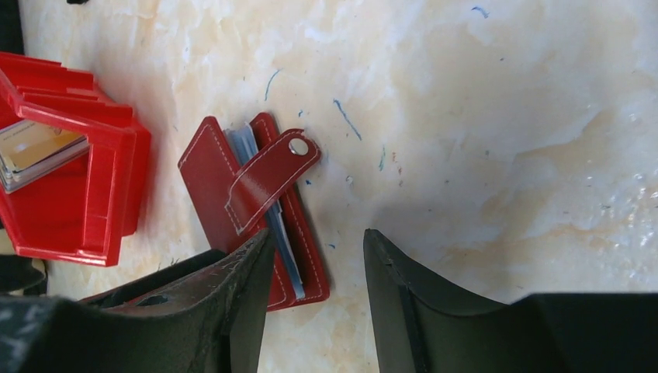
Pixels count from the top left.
**Question:** Does the red bin @ [102, 195] appear somewhere other than right of the photo's centre?
**Answer:** Yes.

**Question:** For someone standing in front of the camera and facing it, is the credit cards @ [31, 151] to their left or right?
**Answer:** Right.

